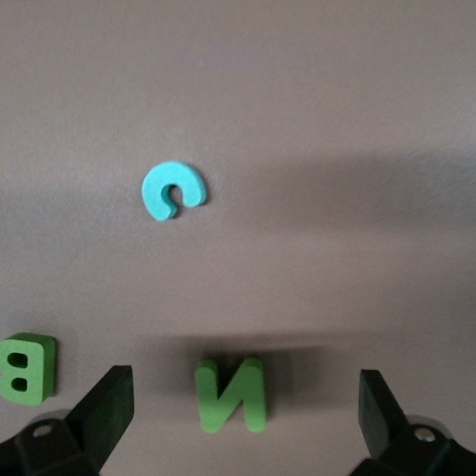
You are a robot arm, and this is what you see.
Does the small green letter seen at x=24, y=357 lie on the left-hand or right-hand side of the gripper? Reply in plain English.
Left, I think.
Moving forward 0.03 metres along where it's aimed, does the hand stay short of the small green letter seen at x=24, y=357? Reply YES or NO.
NO
